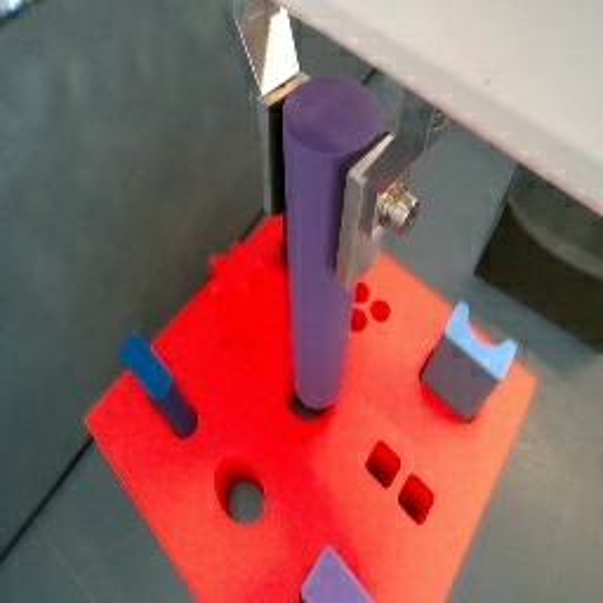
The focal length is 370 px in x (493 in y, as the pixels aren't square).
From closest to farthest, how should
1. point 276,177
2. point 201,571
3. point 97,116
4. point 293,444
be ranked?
point 276,177 < point 201,571 < point 293,444 < point 97,116

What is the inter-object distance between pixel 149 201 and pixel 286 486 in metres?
0.215

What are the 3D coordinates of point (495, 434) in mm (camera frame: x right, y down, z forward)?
(136, 66, 247)

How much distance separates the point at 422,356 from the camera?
0.272 m

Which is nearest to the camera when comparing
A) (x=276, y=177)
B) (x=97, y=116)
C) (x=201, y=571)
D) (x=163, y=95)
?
(x=276, y=177)

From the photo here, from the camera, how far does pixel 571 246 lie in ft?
1.205

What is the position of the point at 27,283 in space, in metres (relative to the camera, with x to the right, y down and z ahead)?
(-0.197, -0.011, 0.269)

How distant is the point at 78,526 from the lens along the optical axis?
0.273m

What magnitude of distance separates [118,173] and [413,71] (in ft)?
0.966

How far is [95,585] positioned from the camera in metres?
0.257

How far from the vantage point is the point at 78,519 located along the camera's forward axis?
0.902ft

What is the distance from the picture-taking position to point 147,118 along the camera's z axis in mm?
320

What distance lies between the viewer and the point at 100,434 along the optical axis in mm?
251

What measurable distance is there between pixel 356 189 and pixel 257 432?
17.3 centimetres

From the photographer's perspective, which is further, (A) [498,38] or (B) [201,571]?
(B) [201,571]

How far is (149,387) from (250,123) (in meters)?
0.249

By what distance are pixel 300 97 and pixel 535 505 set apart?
0.286 meters

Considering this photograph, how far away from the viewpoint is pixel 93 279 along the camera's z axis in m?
0.296

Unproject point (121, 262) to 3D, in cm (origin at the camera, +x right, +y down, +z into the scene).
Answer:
(-14.6, -2.6, 30.9)

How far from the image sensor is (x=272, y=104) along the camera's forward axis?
0.421 feet

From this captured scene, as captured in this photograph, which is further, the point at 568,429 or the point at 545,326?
the point at 545,326

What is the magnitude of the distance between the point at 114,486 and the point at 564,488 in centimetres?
34.6

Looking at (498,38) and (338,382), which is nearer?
(498,38)
